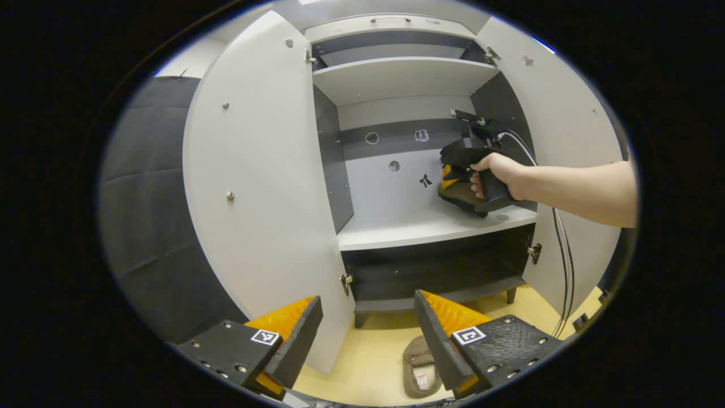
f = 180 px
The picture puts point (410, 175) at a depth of 56.2 centimeters.
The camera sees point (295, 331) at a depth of 8.0 centimeters.
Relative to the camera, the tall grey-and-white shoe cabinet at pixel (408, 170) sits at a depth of 56.0 centimeters.
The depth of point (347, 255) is 42.2 centimeters.
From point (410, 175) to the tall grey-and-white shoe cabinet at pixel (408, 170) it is 2.2 centimeters.
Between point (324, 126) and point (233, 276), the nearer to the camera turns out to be point (233, 276).
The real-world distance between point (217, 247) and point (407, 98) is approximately 66.6 centimeters.
